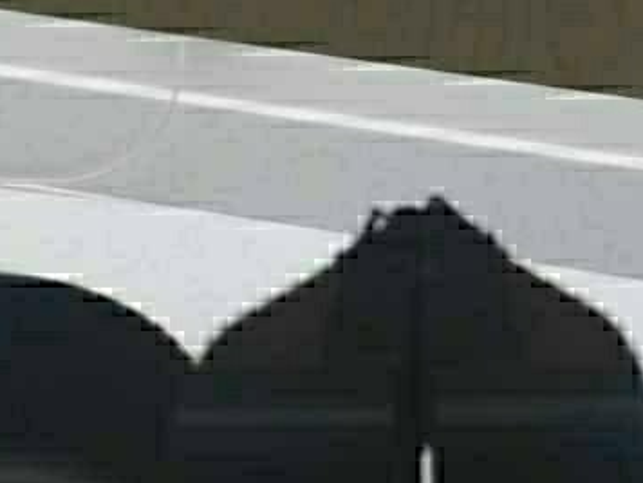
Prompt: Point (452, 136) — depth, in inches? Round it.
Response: Roughly 29 inches from the viewpoint.

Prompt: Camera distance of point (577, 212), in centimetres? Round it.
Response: I'd say 72 centimetres.

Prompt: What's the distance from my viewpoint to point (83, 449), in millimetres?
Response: About 601 millimetres.

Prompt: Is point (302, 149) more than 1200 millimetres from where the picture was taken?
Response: No.

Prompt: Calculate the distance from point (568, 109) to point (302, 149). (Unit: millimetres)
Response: That's roughly 182 millimetres.

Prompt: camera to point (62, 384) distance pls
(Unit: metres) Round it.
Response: 0.58 metres or so.

